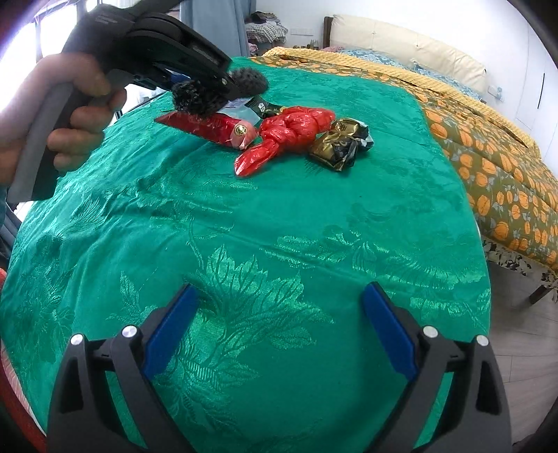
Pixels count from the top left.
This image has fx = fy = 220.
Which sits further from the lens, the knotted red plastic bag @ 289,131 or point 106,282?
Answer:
the knotted red plastic bag @ 289,131
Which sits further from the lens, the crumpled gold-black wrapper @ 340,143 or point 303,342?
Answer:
the crumpled gold-black wrapper @ 340,143
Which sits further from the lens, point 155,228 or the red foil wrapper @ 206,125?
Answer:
the red foil wrapper @ 206,125
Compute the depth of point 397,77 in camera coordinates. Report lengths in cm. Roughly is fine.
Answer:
71 centimeters
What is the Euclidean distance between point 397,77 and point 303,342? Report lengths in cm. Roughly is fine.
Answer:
116 centimeters
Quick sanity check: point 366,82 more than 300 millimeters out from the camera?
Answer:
yes
